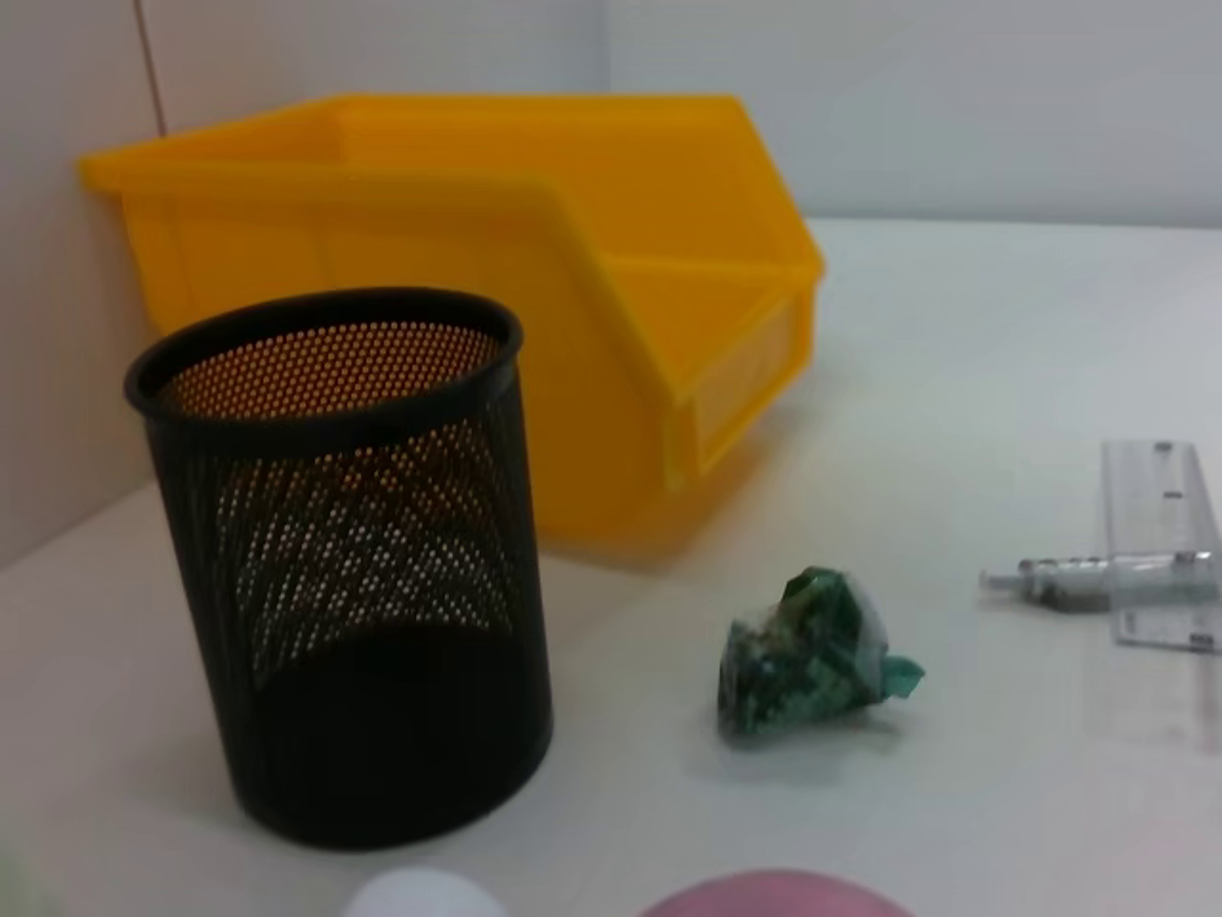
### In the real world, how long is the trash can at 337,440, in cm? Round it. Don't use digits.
Thirteen centimetres.

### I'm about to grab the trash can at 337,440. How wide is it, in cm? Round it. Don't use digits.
Seven centimetres.

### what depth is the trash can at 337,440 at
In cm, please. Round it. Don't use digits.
Twenty-two centimetres.

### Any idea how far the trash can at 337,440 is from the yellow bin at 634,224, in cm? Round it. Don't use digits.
Twenty-six centimetres.

